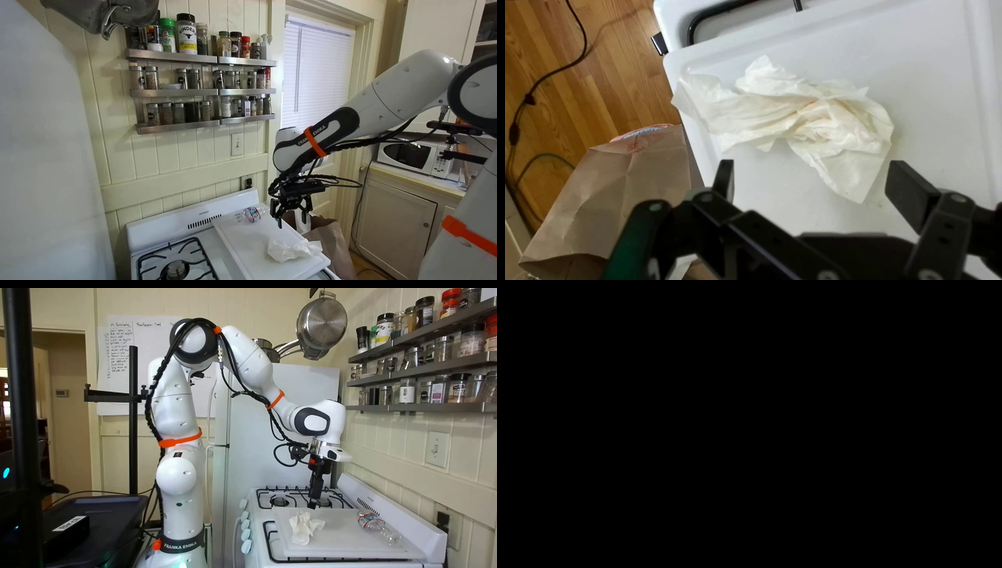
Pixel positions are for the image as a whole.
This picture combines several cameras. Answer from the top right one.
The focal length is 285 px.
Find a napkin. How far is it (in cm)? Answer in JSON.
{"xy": [792, 113], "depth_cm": 22.8}
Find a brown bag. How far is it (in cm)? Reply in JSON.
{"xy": [633, 175], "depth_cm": 51.2}
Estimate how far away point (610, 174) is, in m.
0.51
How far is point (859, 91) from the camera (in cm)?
21.6
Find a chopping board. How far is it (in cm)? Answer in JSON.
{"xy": [932, 98], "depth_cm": 26.1}
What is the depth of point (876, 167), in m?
0.25
